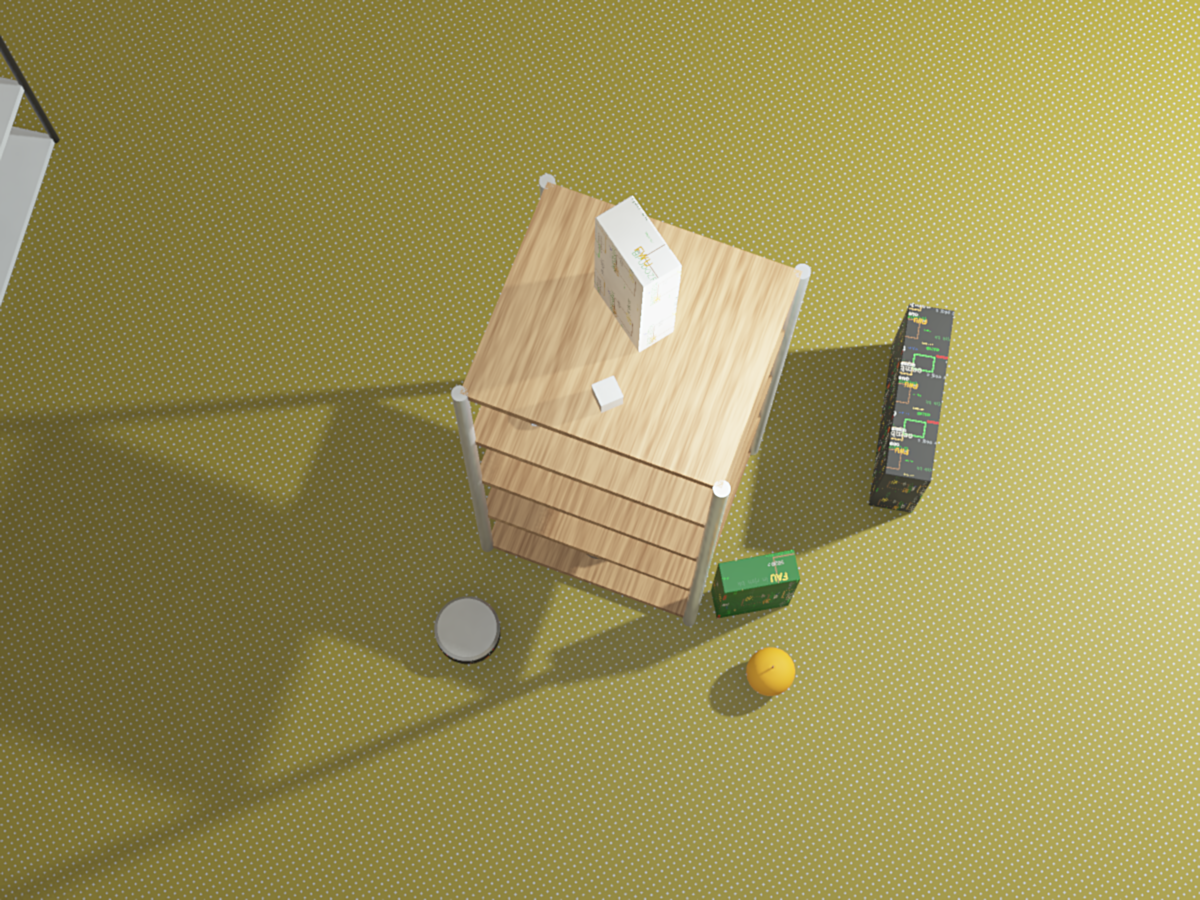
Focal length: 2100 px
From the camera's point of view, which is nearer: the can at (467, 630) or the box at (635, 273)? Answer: box
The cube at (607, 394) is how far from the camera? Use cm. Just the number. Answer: 212
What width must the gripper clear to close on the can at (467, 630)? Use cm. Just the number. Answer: 9
